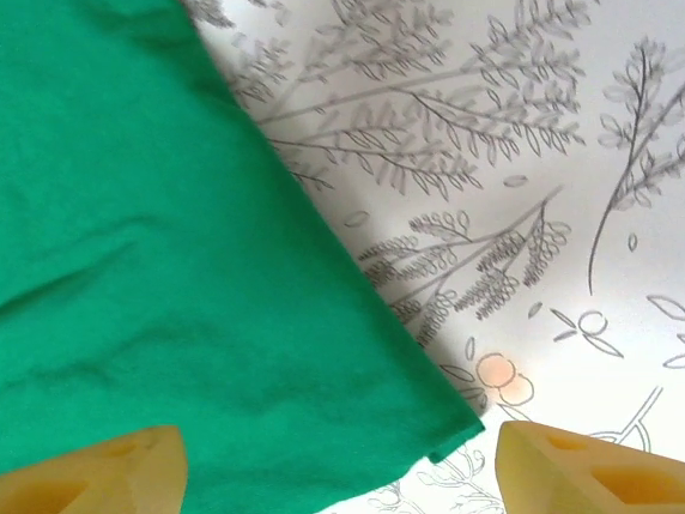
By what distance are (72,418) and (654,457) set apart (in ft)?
0.614

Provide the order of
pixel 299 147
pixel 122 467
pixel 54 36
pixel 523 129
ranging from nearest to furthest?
pixel 122 467
pixel 523 129
pixel 299 147
pixel 54 36

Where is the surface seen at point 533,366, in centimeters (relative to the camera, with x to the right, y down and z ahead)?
(5.4, 3.1, 13.2)

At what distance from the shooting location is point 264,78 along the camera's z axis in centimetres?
15.2

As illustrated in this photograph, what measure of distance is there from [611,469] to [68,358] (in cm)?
18.1

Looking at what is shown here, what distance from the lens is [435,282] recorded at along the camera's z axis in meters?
0.139

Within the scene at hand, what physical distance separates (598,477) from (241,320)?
117 millimetres

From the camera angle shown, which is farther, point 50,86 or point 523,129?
point 50,86

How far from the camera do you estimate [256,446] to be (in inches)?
6.08

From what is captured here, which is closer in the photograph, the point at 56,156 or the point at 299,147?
the point at 299,147

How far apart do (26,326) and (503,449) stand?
0.181 meters

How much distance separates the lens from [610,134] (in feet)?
0.401

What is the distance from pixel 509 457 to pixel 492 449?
0.181 feet

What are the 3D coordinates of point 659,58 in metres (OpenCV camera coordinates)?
(0.079, -0.050, 0.118)

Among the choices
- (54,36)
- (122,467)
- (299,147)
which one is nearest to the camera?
(122,467)

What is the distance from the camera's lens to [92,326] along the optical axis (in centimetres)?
17.7

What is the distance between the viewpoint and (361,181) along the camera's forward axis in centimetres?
14.4

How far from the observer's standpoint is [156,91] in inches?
6.44

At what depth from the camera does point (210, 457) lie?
162mm

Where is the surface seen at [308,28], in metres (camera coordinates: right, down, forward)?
(-0.011, -0.071, 0.146)

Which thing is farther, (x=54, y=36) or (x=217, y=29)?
(x=54, y=36)

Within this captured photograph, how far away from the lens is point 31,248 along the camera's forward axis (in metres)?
0.188

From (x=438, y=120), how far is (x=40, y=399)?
181 millimetres
